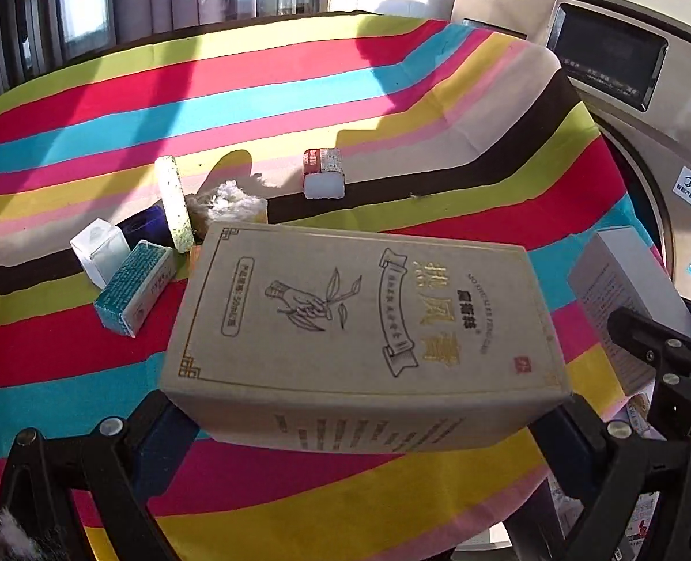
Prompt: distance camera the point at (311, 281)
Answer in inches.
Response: ~3.7 in.

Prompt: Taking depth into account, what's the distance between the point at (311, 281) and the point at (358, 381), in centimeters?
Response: ~3.0 cm.

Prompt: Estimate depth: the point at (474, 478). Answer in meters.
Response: ~0.157 m.

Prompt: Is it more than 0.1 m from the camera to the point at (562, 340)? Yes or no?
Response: Yes.

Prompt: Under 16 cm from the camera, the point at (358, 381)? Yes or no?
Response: Yes.

